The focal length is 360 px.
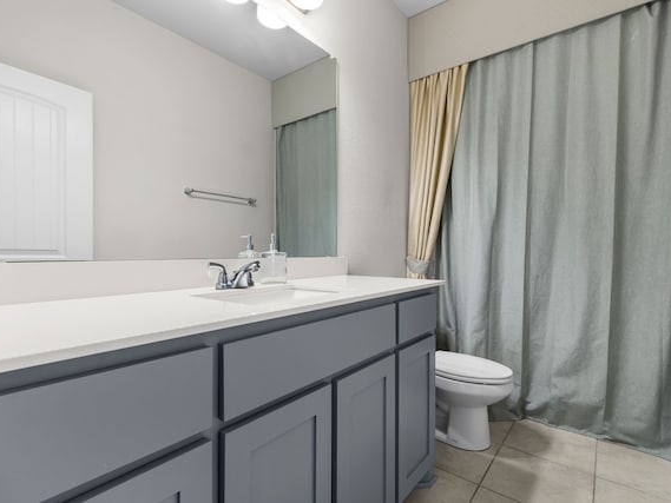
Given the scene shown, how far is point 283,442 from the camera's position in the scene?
837 millimetres

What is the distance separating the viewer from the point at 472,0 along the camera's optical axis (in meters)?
2.11

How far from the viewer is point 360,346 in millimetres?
1070

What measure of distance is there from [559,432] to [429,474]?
88cm

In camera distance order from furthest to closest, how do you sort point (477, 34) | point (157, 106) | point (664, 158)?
point (477, 34), point (664, 158), point (157, 106)

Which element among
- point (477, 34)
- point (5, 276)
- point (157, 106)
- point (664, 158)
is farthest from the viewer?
point (477, 34)

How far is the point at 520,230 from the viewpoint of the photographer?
1945mm

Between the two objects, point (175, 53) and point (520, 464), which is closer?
point (175, 53)

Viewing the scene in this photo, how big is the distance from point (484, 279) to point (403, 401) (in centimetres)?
106

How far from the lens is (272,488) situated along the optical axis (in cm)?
81

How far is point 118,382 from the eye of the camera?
1.85 ft

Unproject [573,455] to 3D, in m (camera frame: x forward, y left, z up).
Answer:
(1.69, -1.14, -0.98)

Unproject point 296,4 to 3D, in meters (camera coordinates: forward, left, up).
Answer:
(1.64, 0.18, 1.13)

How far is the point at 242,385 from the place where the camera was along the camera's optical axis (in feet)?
2.43

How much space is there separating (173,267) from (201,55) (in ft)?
2.47

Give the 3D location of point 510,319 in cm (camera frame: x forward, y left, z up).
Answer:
(199, -98, -38)

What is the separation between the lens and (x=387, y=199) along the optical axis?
2.21 m

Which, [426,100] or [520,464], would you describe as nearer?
[520,464]

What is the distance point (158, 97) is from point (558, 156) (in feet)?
6.19

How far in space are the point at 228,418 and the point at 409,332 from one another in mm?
784

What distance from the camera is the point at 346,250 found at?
1906 mm

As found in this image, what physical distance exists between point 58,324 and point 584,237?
2.11 metres

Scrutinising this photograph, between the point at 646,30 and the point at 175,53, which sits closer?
the point at 175,53
